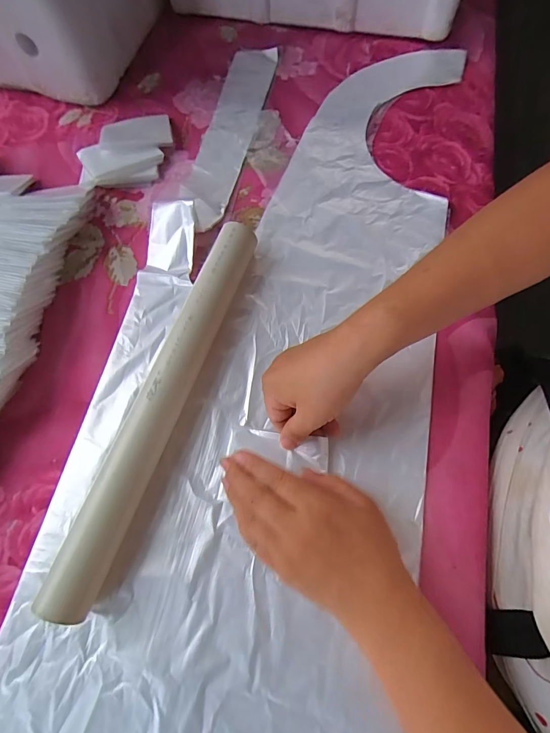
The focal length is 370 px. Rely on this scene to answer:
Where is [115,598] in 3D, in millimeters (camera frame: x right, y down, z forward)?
(-126, 182, 292)

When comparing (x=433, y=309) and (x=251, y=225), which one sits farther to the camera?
(x=251, y=225)

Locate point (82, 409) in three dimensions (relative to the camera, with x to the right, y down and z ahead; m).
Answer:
(-0.180, 0.041, 0.349)

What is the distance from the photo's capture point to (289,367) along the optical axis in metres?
0.28

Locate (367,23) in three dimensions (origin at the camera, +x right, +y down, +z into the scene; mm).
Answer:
(124, -460, 498)

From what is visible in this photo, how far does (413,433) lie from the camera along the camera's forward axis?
1.073 ft

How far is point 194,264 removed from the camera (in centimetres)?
39.2

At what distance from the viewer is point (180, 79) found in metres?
0.50

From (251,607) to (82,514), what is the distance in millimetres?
148

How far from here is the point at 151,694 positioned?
268mm

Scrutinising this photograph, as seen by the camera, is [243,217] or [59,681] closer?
[59,681]

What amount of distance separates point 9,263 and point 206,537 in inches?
12.45

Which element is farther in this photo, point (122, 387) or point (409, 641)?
point (122, 387)

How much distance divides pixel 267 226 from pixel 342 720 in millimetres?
430

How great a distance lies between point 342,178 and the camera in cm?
42.4

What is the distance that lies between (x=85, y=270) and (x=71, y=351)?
0.310 feet

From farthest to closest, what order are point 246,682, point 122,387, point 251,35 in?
1. point 251,35
2. point 122,387
3. point 246,682

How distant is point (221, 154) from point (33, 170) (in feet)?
0.76

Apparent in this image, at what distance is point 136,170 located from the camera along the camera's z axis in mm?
431

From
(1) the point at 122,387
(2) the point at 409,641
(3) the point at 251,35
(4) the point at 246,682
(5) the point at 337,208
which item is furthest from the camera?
(3) the point at 251,35

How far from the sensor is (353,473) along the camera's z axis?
0.32 meters

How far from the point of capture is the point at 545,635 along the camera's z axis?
25.8 cm

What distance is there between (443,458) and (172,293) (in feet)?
0.99
